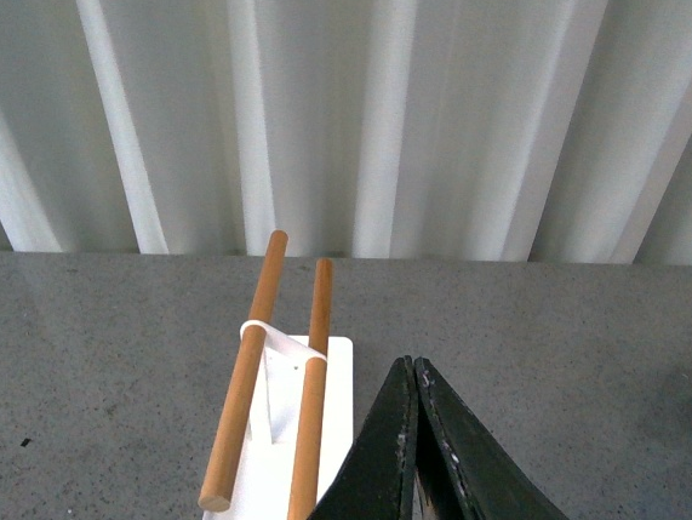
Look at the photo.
camera-to-point x=613, y=69 distance: 55.0 cm
point x=314, y=149 distance to camera: 57.3 cm
measured distance point x=613, y=69 to point x=613, y=106: 4.1 cm
true distance point x=489, y=329 to point x=378, y=274: 15.6 cm
point x=367, y=487 / point x=314, y=149 distance: 53.5 cm
point x=367, y=487 vs point x=647, y=188 farther: point x=647, y=188
depth of point x=613, y=106: 56.6 cm
